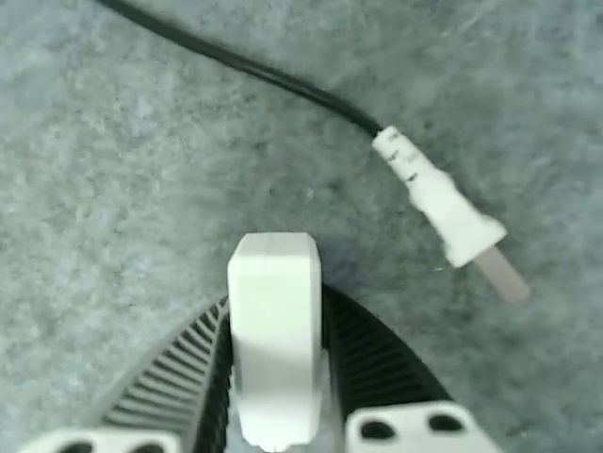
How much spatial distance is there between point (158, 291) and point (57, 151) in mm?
48

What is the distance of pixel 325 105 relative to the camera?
0.377ft

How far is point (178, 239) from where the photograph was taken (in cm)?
12.3

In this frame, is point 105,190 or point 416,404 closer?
point 416,404

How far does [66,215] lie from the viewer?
0.400 feet

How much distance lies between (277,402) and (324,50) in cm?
9.1

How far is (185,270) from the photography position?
0.124 m

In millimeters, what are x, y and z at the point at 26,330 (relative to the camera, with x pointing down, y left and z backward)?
(31, 82, -128)

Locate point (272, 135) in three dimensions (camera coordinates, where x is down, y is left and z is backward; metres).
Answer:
(-0.026, 0.007, -0.118)

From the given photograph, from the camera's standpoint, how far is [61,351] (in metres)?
0.129

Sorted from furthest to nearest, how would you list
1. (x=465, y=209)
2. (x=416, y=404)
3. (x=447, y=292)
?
1. (x=447, y=292)
2. (x=465, y=209)
3. (x=416, y=404)

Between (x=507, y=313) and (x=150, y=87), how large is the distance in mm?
120

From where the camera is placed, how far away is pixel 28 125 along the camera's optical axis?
0.386 feet

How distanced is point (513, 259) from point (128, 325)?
0.376 feet

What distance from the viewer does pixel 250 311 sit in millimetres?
97

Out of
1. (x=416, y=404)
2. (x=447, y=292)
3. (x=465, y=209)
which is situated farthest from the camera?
(x=447, y=292)

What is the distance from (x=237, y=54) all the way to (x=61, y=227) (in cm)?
7.0

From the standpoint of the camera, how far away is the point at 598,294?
12.5 cm

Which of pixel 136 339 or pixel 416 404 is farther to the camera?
pixel 136 339

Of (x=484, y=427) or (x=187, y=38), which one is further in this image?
(x=484, y=427)

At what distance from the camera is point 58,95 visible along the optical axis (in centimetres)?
11.6

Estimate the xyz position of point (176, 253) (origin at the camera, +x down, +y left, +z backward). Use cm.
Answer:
(0.7, 3.6, -12.4)

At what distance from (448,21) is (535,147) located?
0.042 m
